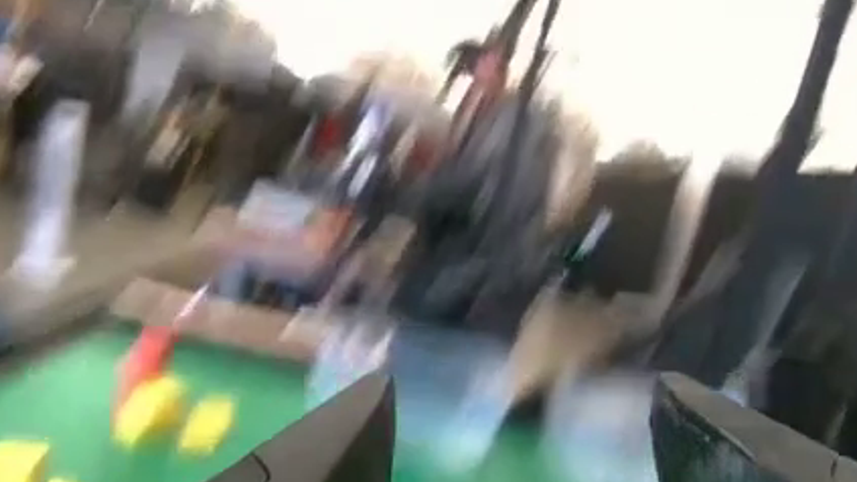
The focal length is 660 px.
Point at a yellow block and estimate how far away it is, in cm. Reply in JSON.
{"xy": [148, 416], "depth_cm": 52.7}
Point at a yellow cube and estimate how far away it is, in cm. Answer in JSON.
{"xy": [5, 478], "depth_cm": 38.6}
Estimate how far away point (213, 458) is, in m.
0.526
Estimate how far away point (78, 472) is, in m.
0.459
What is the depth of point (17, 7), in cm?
369.2
